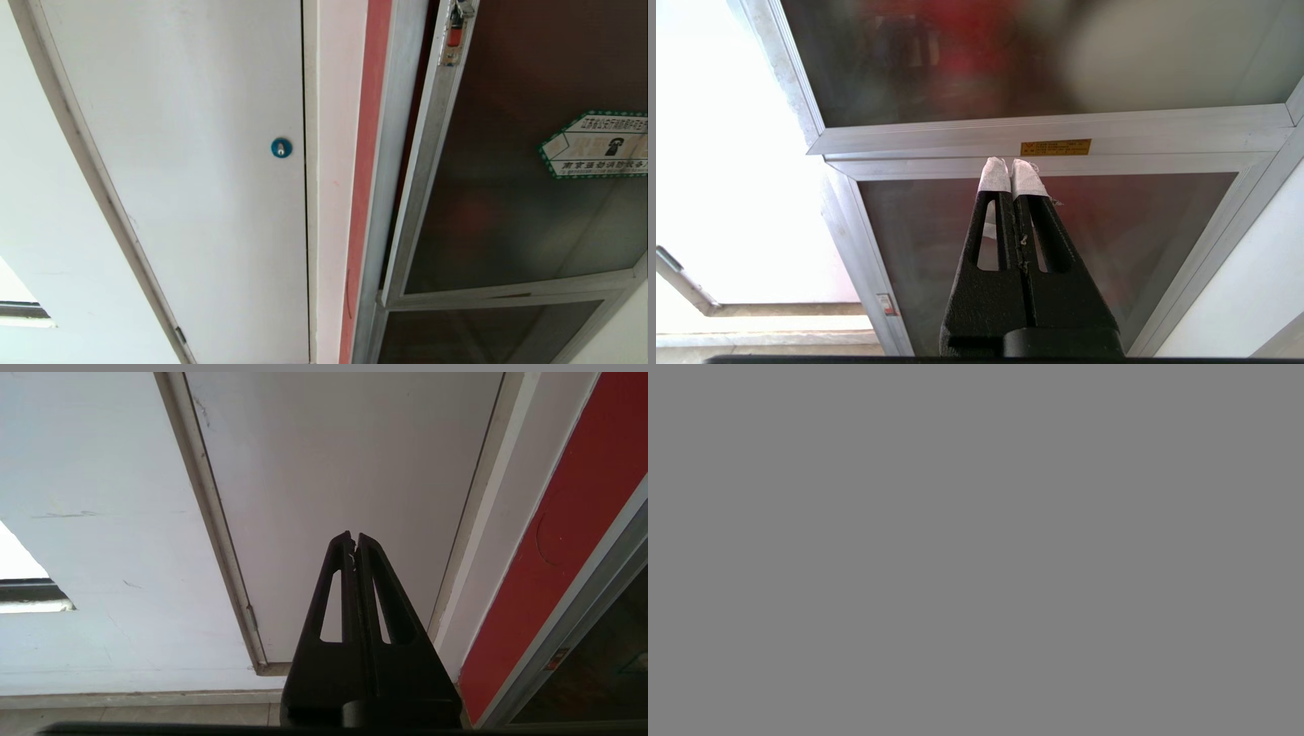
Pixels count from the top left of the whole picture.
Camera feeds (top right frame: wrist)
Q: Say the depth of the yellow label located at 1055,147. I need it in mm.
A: about 424 millimeters
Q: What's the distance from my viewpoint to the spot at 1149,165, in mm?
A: about 444 millimeters
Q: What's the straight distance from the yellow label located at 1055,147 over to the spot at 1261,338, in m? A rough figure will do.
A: about 0.47 meters
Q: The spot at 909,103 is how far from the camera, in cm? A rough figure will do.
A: about 39 centimeters
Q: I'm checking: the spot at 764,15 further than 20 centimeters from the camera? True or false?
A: true
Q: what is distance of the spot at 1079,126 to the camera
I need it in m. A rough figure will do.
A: about 0.41 meters
